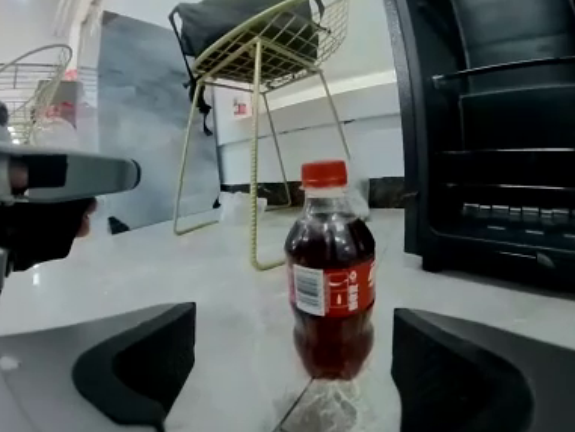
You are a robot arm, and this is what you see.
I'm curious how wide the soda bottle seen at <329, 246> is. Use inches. 2.1 in
